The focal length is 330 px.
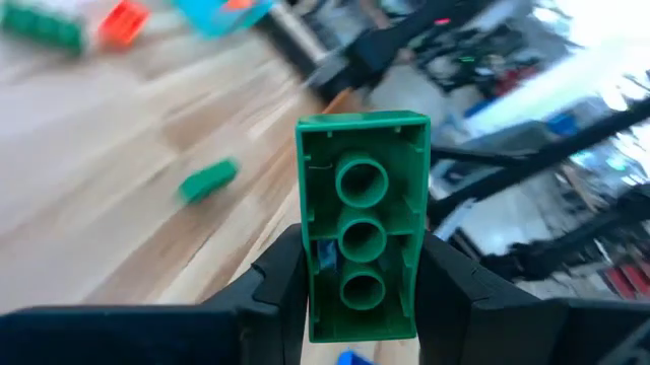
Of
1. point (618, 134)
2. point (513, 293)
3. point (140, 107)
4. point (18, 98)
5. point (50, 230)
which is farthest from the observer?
point (618, 134)

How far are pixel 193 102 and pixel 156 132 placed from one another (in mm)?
81

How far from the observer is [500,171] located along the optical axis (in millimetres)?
681

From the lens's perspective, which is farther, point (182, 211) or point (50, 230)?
point (182, 211)

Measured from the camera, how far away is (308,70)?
69.4cm

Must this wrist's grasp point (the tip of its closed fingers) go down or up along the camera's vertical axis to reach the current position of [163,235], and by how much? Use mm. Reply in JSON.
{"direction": "down", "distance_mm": 30}

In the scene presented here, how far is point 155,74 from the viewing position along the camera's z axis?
0.415m

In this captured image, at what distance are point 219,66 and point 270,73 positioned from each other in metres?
0.119

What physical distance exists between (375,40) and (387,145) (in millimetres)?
632

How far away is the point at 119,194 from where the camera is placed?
1.025ft

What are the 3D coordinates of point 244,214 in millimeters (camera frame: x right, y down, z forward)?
(-102, 35, 406)

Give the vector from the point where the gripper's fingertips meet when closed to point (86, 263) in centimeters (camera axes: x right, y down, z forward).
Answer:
(-20.8, 4.5, 15.9)

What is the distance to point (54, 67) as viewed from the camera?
0.327 metres

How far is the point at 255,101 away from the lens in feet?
1.757

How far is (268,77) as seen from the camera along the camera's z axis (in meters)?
0.599

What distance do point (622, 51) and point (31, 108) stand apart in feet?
13.377

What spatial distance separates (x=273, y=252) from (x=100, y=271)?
0.264 m

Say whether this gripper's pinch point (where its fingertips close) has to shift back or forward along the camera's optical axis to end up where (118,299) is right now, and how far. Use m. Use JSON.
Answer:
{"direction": "forward", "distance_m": 0.162}

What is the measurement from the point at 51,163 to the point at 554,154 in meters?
0.758

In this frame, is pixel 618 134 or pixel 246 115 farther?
pixel 618 134

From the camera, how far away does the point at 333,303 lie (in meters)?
0.099

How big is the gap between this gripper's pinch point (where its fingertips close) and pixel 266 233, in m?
0.321

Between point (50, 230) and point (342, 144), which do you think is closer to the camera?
point (342, 144)

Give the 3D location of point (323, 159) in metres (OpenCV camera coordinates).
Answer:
(-0.001, -0.007, 0.088)

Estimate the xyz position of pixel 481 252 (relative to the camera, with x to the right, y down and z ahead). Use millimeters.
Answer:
(409, 178, 866)

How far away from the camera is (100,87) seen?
13.85 inches

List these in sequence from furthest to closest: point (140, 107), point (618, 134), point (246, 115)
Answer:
1. point (618, 134)
2. point (246, 115)
3. point (140, 107)
